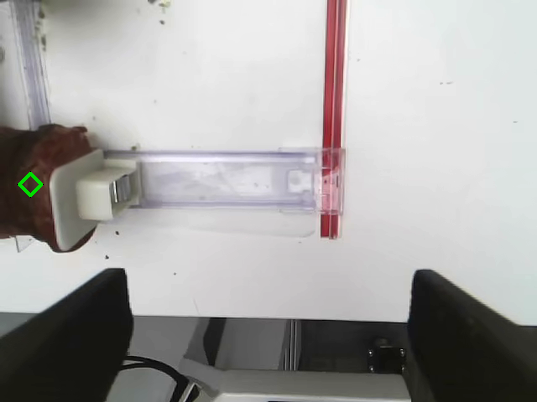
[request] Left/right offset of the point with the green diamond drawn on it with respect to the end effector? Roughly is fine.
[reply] 10 centimetres left
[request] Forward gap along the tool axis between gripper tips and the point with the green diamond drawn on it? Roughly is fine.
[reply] 7 centimetres
